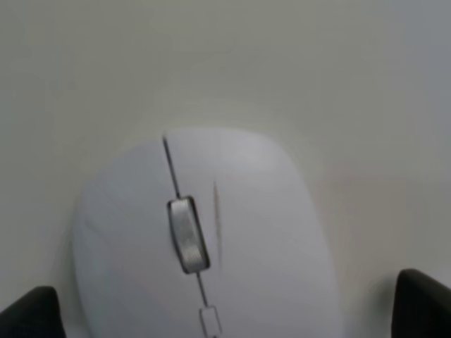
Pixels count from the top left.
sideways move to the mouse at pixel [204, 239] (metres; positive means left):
+0.009
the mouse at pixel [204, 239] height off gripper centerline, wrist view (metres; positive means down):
-0.023
